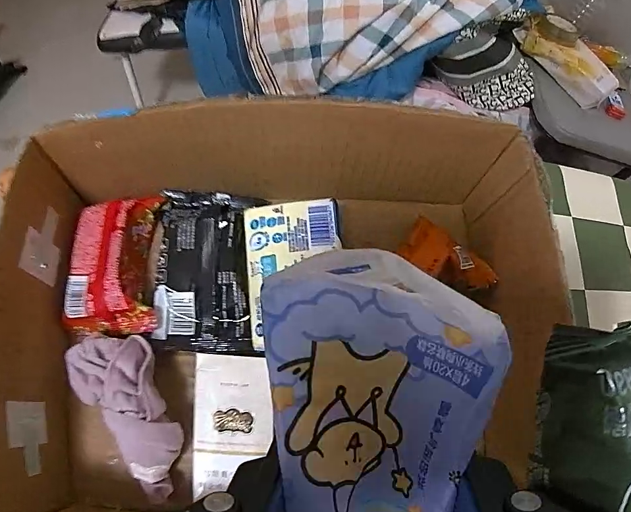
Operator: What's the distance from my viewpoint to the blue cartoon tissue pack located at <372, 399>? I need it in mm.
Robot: 82 mm
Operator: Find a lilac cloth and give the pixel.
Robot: <129, 405>
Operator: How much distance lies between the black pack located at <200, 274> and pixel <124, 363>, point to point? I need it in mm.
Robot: 79 mm
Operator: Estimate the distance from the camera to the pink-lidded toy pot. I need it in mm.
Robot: no pink-lidded toy pot visible
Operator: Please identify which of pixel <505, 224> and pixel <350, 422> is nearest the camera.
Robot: pixel <350, 422>
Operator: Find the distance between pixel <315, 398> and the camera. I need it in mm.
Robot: 82 mm
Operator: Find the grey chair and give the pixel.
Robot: <572, 122>
